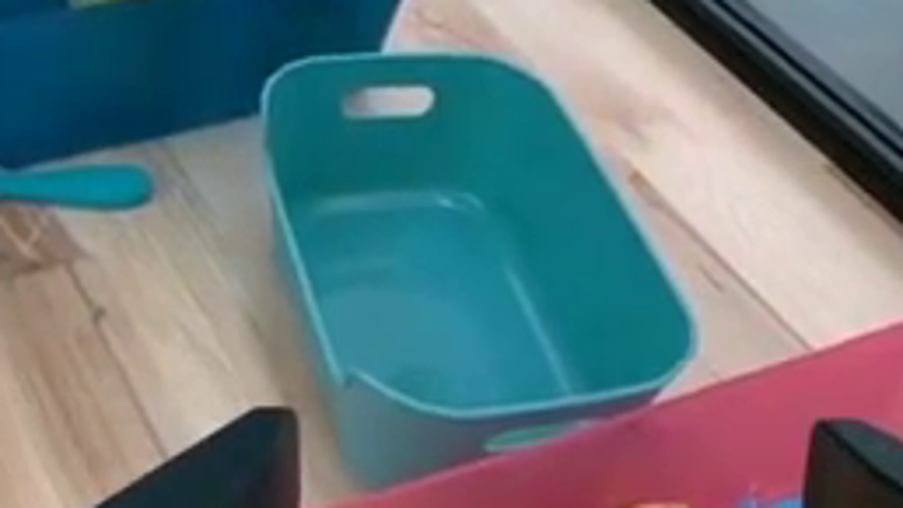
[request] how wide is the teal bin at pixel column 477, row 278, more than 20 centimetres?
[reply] no
